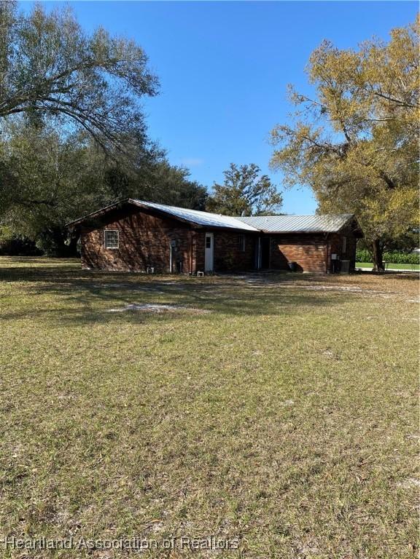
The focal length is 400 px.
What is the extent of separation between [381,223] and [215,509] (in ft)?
55.9

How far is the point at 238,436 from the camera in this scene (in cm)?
313

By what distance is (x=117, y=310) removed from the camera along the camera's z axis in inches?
340

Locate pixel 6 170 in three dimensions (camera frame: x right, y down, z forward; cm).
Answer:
(-676, -363, 1319)

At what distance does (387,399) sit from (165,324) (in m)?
4.16

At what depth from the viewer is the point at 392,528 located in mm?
2170

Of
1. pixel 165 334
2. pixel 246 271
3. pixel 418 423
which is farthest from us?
pixel 246 271

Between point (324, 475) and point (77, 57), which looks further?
point (77, 57)

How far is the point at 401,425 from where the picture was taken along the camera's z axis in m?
3.36

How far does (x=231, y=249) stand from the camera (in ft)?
68.0

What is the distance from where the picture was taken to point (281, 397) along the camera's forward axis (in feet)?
12.8

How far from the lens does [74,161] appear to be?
1914 cm

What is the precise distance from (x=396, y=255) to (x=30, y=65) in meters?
36.1

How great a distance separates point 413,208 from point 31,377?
1484 centimetres

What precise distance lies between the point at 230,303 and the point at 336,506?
7515 millimetres

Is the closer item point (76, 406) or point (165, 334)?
point (76, 406)

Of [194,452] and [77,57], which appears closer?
[194,452]

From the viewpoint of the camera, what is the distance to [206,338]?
6.20m

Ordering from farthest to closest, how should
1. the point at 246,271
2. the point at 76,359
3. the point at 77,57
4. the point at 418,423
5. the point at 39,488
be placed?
1. the point at 246,271
2. the point at 77,57
3. the point at 76,359
4. the point at 418,423
5. the point at 39,488

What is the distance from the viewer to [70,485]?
2.49m

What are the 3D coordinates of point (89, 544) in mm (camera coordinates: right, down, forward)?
(-624, 1371, 2049)

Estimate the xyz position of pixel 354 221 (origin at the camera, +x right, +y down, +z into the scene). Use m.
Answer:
(8.71, -3.49, 23.84)

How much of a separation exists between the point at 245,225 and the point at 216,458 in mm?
21052
